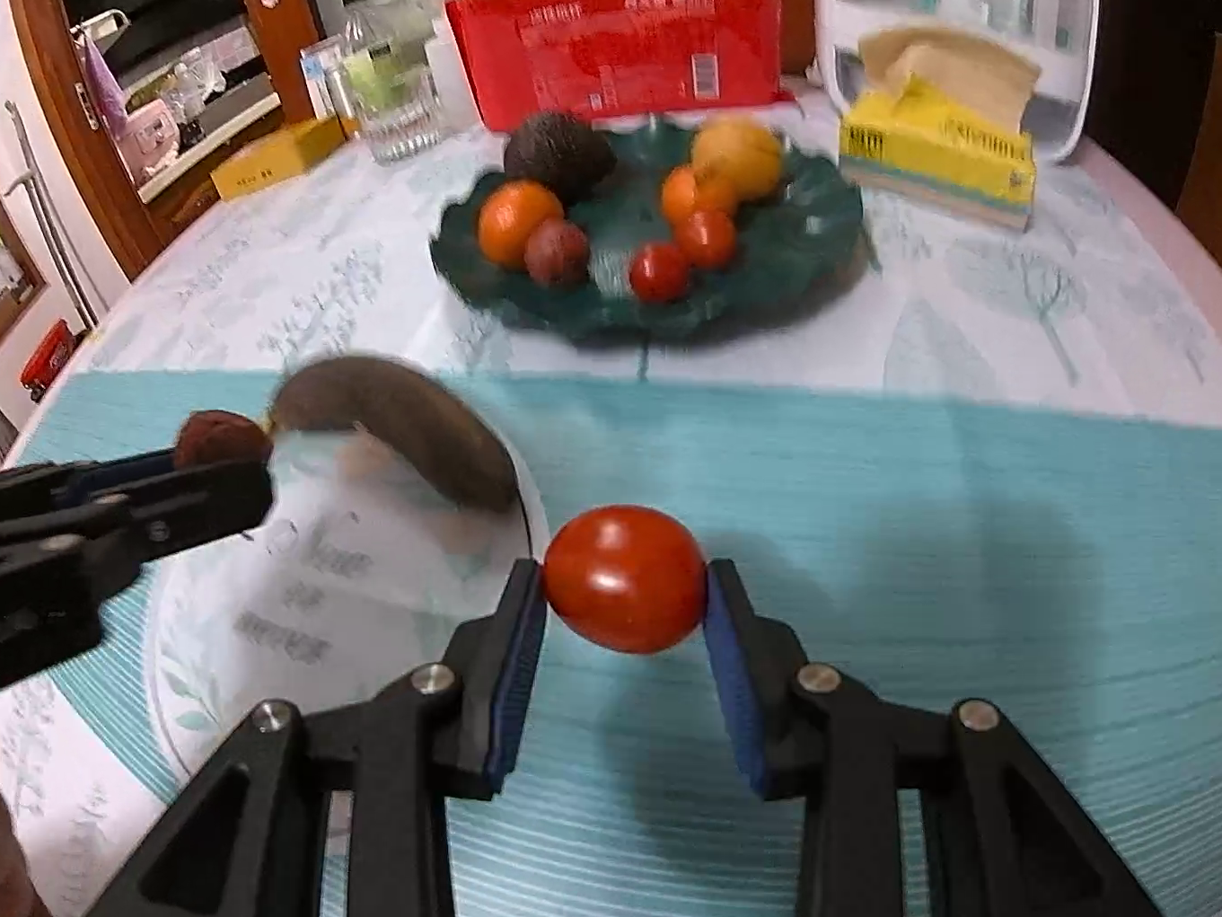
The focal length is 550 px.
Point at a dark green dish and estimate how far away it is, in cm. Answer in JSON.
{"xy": [801, 245], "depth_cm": 25.4}
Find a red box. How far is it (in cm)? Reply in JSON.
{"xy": [621, 57], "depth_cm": 39.4}
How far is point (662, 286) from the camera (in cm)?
23.8
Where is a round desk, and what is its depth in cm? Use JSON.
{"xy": [1070, 317], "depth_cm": 22.0}
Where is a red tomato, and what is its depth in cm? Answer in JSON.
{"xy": [626, 577], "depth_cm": 10.6}
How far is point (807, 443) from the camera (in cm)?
19.6
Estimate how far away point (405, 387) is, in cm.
19.7
